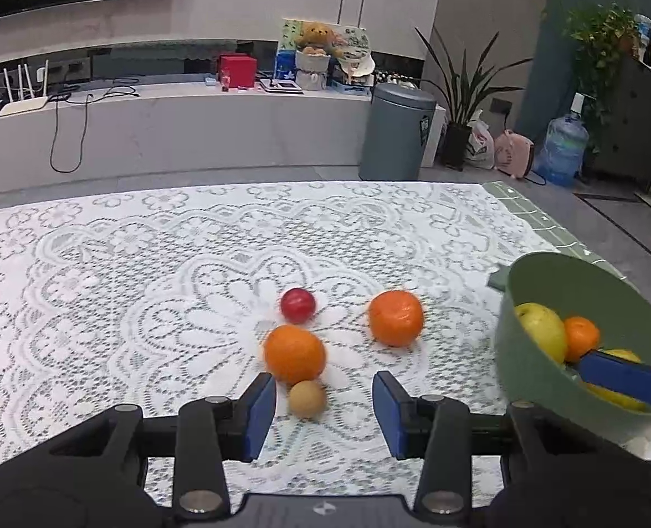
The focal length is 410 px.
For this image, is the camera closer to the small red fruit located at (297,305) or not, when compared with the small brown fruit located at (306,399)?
No.

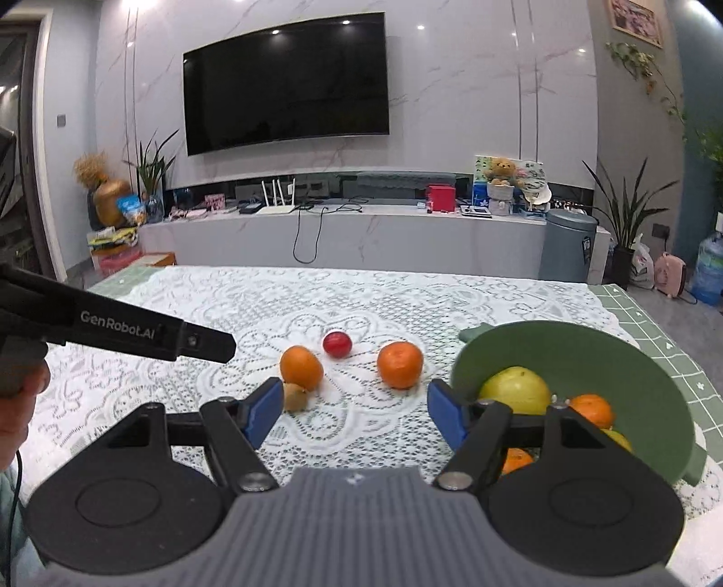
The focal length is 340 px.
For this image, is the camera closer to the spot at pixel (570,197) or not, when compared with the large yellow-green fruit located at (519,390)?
No.

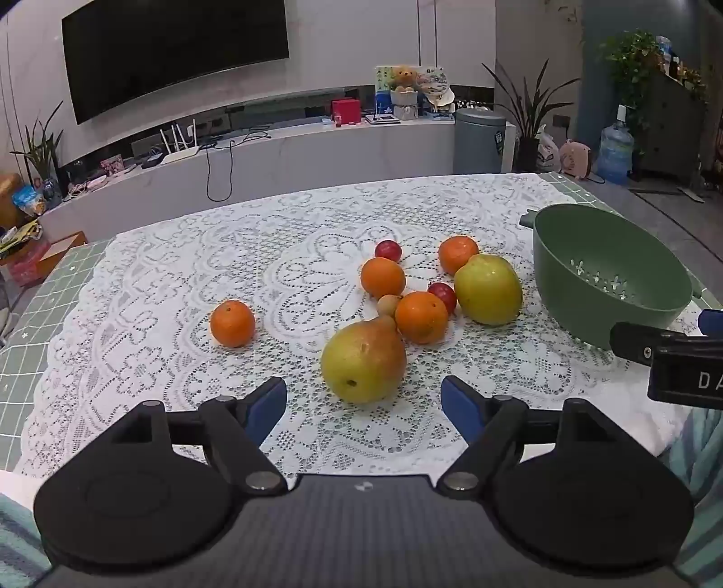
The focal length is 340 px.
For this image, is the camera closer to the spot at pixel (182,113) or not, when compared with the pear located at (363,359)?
No.

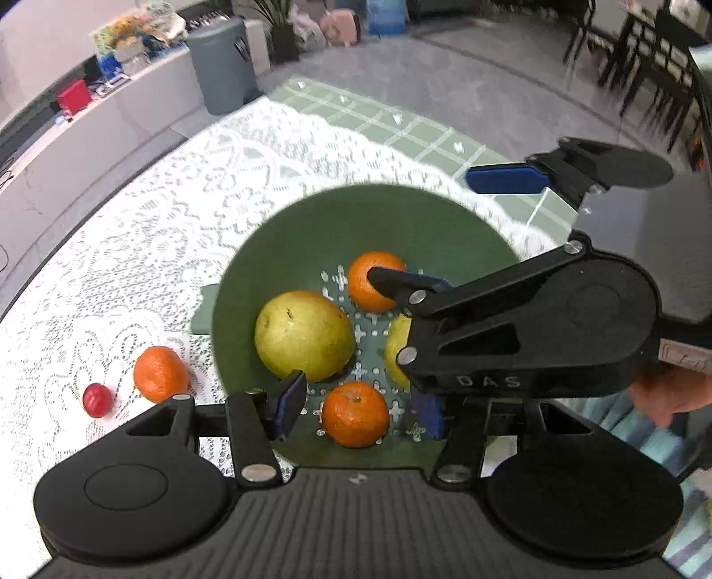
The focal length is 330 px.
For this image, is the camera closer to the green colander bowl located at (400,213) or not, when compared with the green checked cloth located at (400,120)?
Yes.

